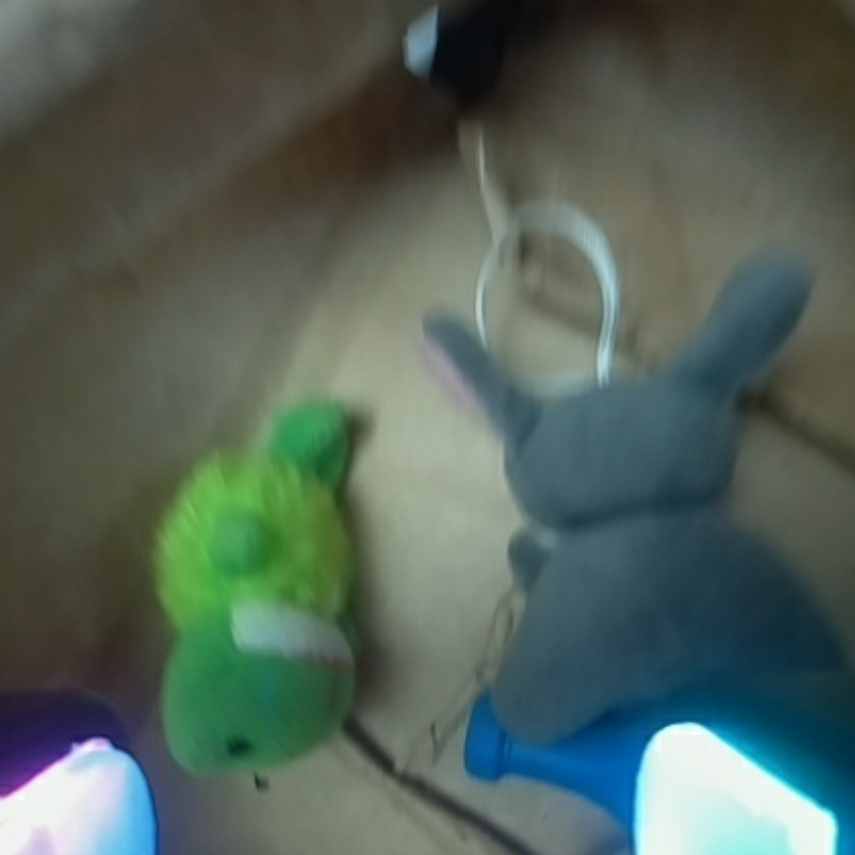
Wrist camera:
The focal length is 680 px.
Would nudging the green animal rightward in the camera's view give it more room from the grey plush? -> no
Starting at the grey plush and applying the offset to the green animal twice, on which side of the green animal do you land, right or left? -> left
